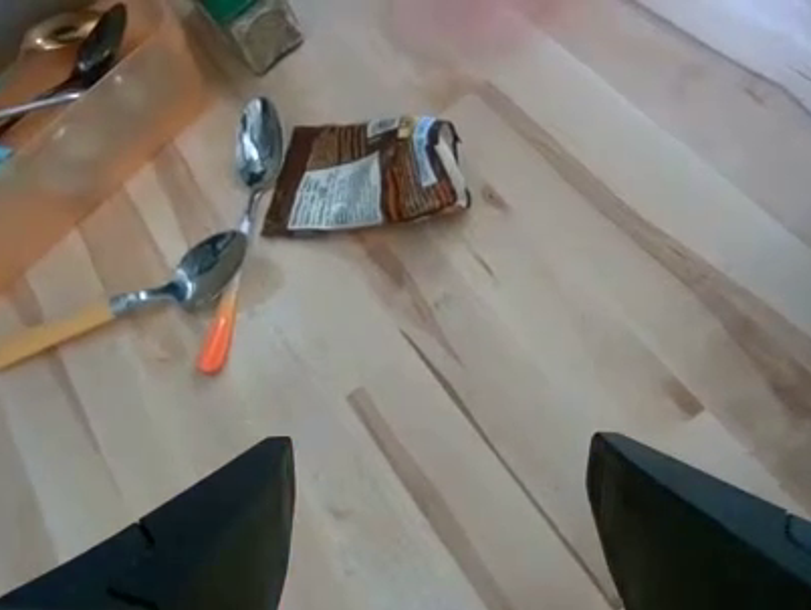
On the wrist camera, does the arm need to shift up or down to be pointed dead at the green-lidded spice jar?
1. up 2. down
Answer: 1. up
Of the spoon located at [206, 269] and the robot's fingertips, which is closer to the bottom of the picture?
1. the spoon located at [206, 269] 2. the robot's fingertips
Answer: 2. the robot's fingertips
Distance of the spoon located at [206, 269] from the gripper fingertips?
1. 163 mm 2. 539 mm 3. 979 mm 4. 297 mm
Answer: 4. 297 mm
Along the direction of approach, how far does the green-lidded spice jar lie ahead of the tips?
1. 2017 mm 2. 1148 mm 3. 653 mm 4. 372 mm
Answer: 4. 372 mm
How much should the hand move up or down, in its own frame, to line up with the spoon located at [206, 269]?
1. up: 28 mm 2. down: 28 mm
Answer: 2. down: 28 mm
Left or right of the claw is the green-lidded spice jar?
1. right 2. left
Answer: 2. left
